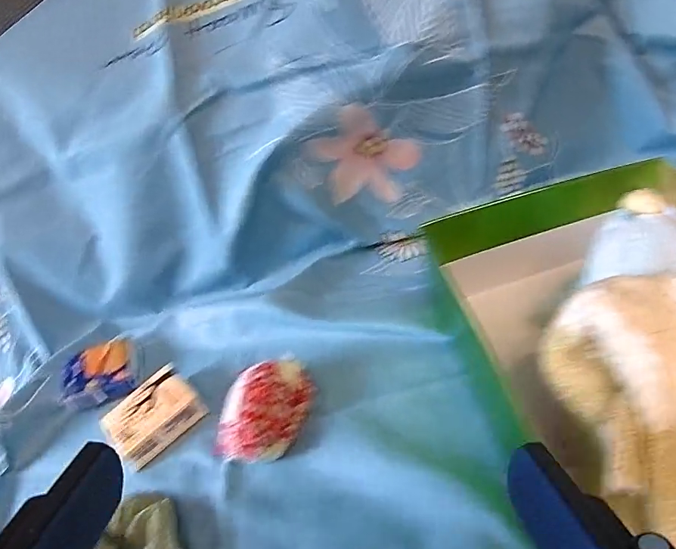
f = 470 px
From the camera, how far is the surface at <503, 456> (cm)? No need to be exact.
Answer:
22 cm
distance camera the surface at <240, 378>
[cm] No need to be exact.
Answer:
29 cm
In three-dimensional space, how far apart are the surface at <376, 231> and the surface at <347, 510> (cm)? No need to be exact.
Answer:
24 cm
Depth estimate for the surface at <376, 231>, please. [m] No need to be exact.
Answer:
0.40 m
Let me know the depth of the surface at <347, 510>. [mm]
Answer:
229 mm
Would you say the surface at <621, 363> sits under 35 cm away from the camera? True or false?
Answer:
true
